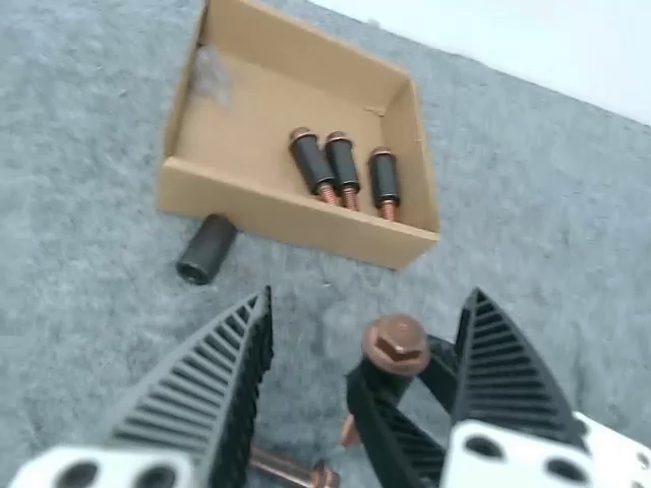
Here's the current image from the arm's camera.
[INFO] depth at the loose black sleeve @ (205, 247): 23 centimeters.
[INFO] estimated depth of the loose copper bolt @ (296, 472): 19 centimeters.
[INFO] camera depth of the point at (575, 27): 47 centimeters.
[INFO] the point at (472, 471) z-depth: 7 centimeters.
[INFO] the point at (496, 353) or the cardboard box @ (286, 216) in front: The point at (496, 353).
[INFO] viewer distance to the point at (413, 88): 34 centimeters.
